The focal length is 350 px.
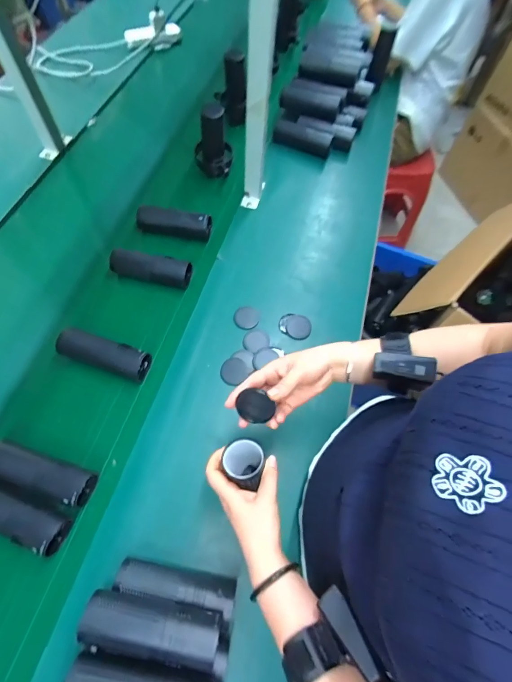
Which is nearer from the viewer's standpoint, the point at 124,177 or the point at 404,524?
the point at 404,524

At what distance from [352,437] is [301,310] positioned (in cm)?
32.4

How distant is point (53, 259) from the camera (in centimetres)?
147.0

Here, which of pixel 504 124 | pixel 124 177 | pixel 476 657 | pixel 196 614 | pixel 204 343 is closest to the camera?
pixel 476 657

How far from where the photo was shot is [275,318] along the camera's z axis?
0.713 m

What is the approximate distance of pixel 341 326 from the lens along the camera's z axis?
0.725m

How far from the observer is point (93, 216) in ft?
4.289

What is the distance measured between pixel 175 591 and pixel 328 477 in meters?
0.266

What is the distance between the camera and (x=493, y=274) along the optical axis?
1154 mm

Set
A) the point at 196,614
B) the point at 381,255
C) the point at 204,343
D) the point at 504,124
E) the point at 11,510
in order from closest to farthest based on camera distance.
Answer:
1. the point at 196,614
2. the point at 11,510
3. the point at 204,343
4. the point at 381,255
5. the point at 504,124

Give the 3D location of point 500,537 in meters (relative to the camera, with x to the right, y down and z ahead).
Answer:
(0.133, 0.107, 0.188)

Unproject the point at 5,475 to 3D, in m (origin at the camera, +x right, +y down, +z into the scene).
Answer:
(-0.375, 0.202, 0.518)

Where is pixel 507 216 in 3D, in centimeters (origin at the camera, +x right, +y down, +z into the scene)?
(78.0, -38.5, 107.2)

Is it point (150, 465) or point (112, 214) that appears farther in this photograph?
point (112, 214)

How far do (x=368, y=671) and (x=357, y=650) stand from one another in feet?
0.052

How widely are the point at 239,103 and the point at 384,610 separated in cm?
105.5

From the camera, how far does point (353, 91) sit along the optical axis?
1.041 m

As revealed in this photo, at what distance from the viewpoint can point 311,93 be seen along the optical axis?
987mm

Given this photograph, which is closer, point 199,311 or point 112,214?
point 199,311

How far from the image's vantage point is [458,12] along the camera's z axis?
121.4cm

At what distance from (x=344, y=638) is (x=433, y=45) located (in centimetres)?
170.0

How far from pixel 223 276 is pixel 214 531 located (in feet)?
1.589

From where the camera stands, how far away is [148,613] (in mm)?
423
